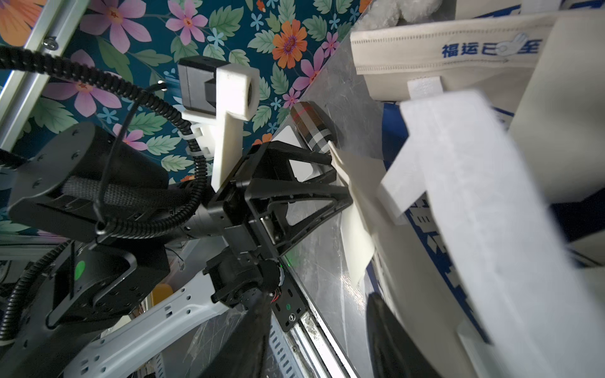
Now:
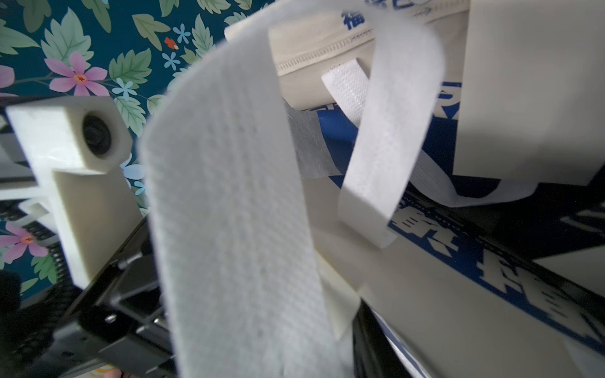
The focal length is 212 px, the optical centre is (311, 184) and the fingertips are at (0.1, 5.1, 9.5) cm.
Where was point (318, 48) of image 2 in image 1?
[415, 63]
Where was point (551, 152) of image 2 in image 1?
[564, 181]
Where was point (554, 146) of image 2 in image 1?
[567, 177]
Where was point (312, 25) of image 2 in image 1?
[419, 48]
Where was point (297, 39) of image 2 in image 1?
[403, 54]
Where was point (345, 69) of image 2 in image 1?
[429, 81]
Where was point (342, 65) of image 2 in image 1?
[427, 78]
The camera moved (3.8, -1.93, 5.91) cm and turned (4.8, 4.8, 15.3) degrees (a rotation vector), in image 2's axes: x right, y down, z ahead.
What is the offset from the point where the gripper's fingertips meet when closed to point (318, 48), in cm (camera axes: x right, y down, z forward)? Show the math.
Same point in image 1: (415, 63)
Lens distortion: small, but non-square pixels can throw off triangulation
Depth by eye ≈ 11.5 cm
Right of the camera ≈ 0.3 cm
Down from the camera ≈ -6.9 cm
Offset = (right, down, depth) − fingertips = (0.3, -6.9, 11.5) − (0.1, 5.1, 9.5) = (0.2, -12.0, 2.0) cm
Between the fingers? no
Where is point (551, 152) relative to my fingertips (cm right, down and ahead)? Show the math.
Same point in image 1: (564, 181)
Lens distortion: small
Without the rotation = (564, 181) rotated by (-4.8, -4.8, -15.3) degrees = (516, 140)
Disparity in x = 516 − 551 = -35 px
Pixels from centre = 516 − 311 = 205 px
Depth = (focal length × move right − pixels from centre × move ahead) / disparity = (212 × 3.8 − 205 × 5.91) / (-35) = (805.6 − 1211.55) / (-35) = -405.95 / (-35) = 11.6 cm
Right of the camera = (x − centre x) × depth / focal length = (551 − 311) × 11.6 / 212 = 13.1 cm
Down from the camera = (y − centre y) × depth / focal length = (152 − 184) × 11.6 / 212 = -1.8 cm
Offset = (right, down, depth) − fingertips = (13.1, -1.8, 11.6) − (0.1, 5.1, 9.5) = (13.0, -6.9, 2.1) cm
Between the fingers? no
